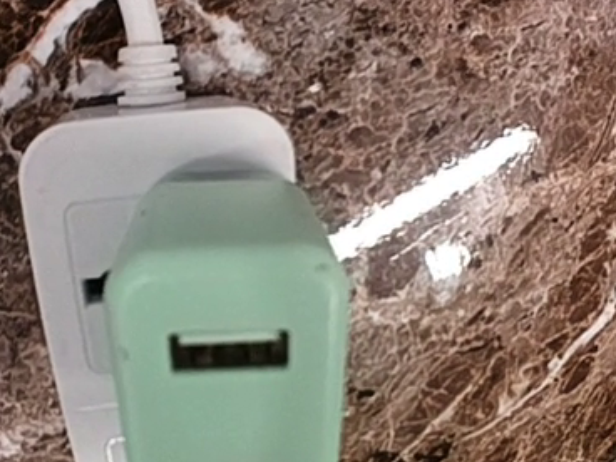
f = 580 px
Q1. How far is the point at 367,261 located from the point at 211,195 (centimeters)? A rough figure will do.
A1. ~8 cm

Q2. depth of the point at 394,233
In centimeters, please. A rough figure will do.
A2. ~14 cm

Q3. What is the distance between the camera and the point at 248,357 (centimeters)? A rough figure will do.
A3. ~6 cm

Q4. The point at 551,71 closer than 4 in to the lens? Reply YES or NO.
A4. NO

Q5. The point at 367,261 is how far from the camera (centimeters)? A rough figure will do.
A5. ~14 cm

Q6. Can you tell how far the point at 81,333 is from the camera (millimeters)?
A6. ~99 mm

